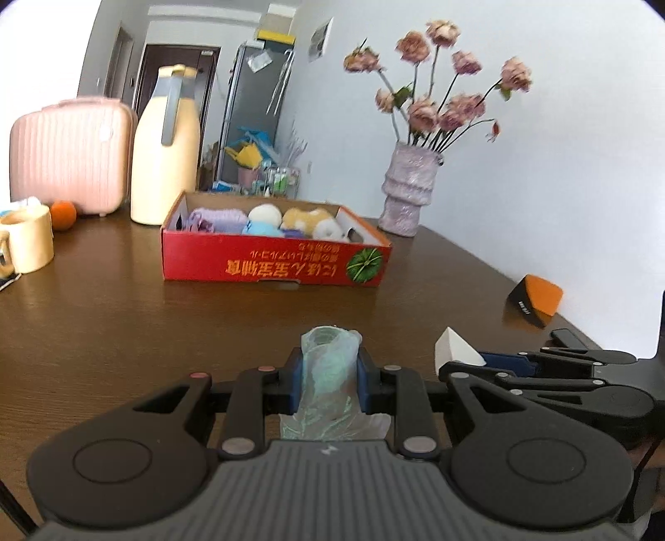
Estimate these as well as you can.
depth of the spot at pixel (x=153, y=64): 317.2cm
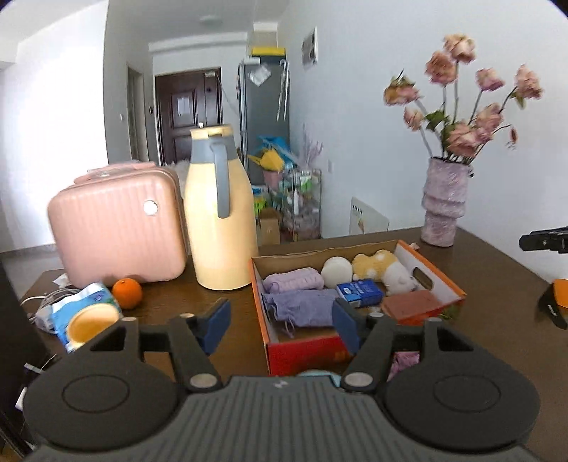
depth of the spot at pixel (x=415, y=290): 46.6cm
